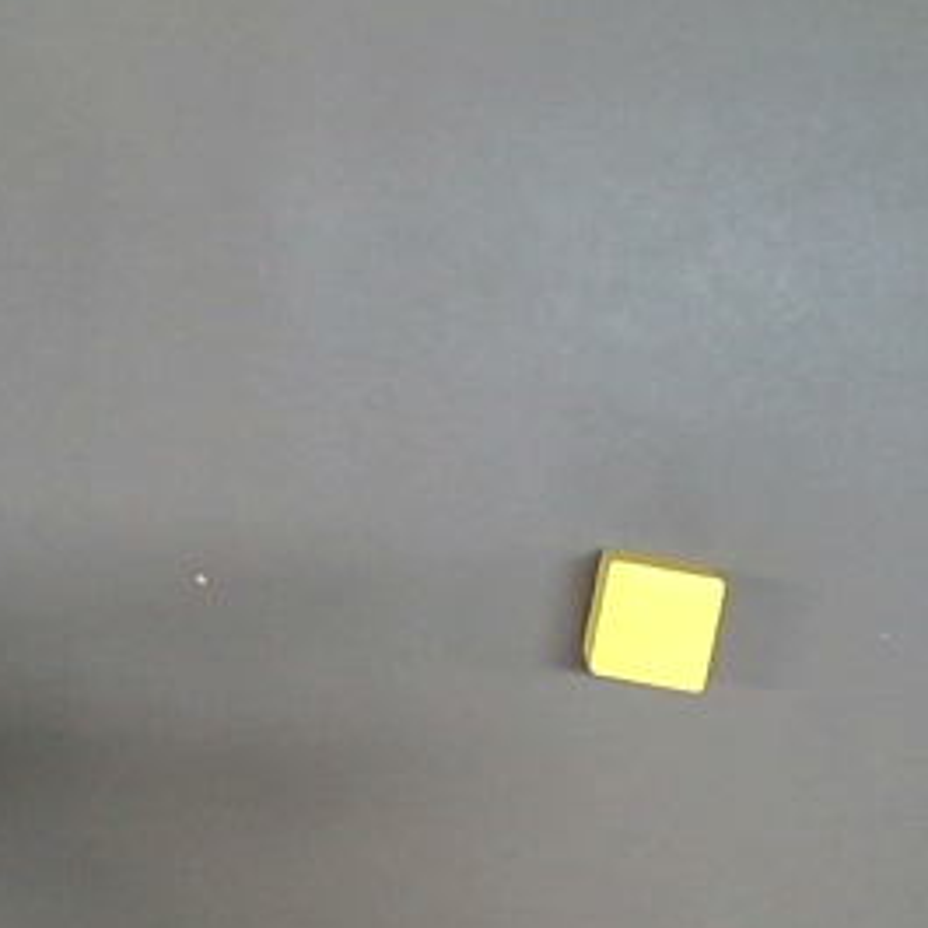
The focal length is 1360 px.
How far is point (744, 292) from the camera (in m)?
0.595
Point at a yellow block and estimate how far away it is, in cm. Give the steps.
Pixel: (656, 607)
Edges: (593, 610), (717, 635)
Apparent size = √((717 − 593)² + (635 − 610)²) = 126 px
True size ≈ 5.3 cm
Distance = focal length × true size ÷ apparent size = 1360 × 5.3 ÷ 126 = 57.2 cm
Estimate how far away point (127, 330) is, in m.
0.607
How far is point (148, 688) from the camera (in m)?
0.633
